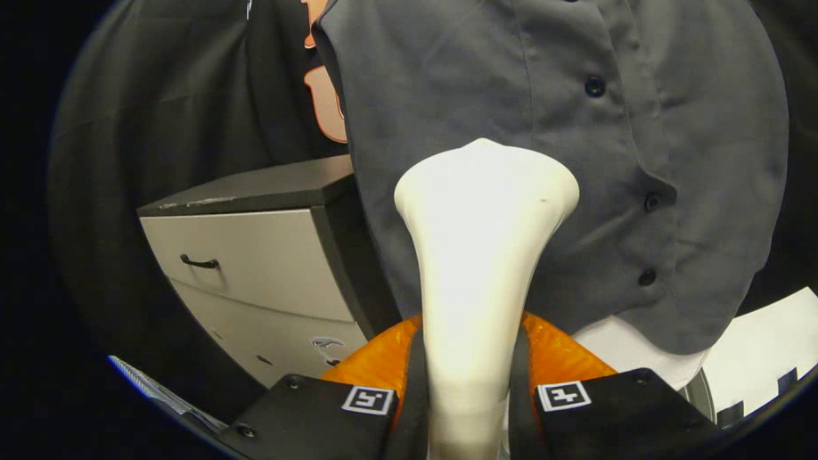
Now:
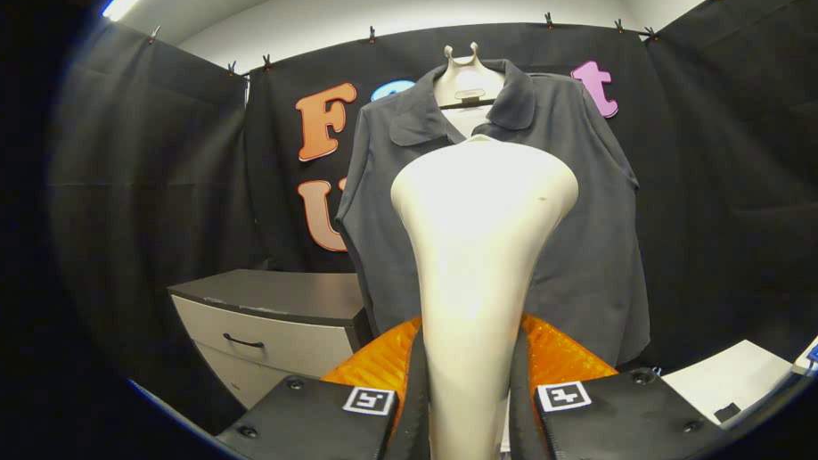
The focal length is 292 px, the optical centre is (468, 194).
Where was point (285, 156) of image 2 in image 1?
[290, 50]
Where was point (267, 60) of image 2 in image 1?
out of view
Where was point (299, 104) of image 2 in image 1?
out of view
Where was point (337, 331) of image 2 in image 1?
[301, 217]
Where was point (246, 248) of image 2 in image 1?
[247, 159]
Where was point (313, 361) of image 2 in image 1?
[280, 278]
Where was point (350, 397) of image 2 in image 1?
on the gripper
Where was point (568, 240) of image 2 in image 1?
[689, 57]
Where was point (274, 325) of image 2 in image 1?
[229, 224]
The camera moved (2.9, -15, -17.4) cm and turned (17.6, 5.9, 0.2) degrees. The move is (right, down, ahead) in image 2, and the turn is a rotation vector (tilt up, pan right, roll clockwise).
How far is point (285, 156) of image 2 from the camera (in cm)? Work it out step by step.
In image 1: (290, 50)
Lens distortion: too large to triangulate
Depth ~ 105.3 cm
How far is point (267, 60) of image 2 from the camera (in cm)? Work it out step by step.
In image 1: out of view, so can't triangulate
Depth ~ 104.2 cm
